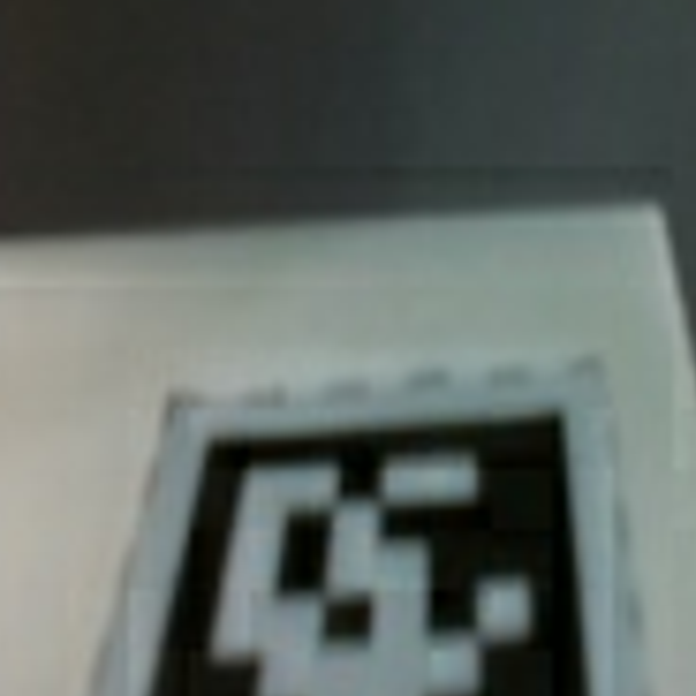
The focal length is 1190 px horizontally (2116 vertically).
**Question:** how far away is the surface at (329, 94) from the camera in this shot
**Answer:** 0.147 m

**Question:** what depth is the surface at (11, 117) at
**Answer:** 0.149 m

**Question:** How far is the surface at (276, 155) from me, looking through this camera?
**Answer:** 0.149 m

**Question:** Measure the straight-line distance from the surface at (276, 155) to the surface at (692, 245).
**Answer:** 0.054 m

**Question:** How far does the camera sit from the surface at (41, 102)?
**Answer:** 0.149 m

